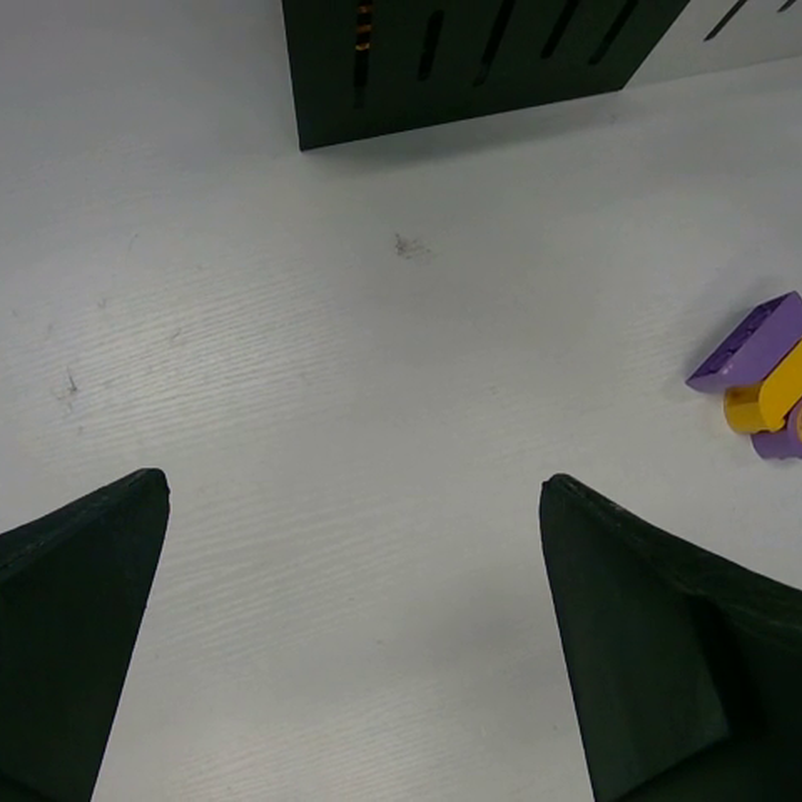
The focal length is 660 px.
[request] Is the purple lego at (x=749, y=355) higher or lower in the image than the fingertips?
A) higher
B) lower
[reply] A
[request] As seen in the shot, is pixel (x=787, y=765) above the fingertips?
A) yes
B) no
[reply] B
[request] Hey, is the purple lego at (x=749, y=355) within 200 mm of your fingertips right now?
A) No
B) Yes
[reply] A
